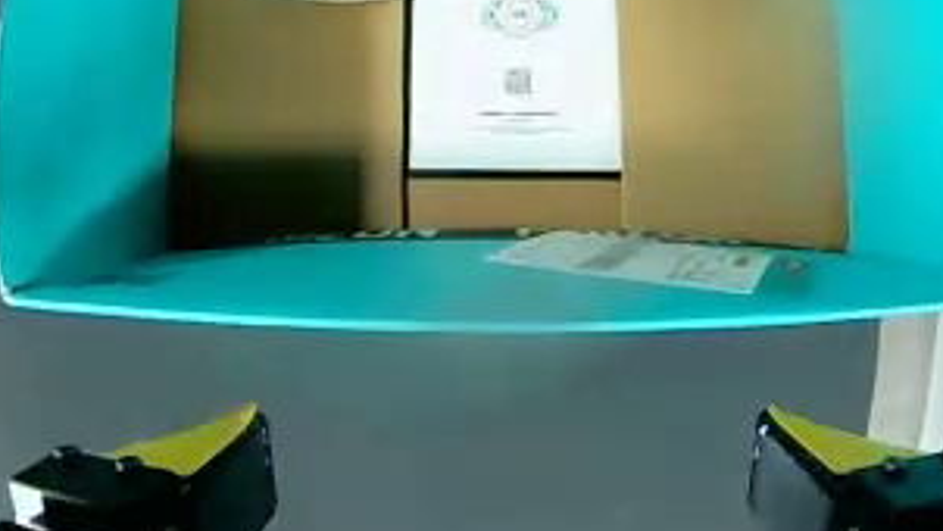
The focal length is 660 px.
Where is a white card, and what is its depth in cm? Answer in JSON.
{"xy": [516, 60], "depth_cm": 34.9}
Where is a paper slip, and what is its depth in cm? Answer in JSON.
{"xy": [641, 260], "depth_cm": 26.2}
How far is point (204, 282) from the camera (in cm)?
23.3
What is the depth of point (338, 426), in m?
0.35
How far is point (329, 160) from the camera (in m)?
0.34
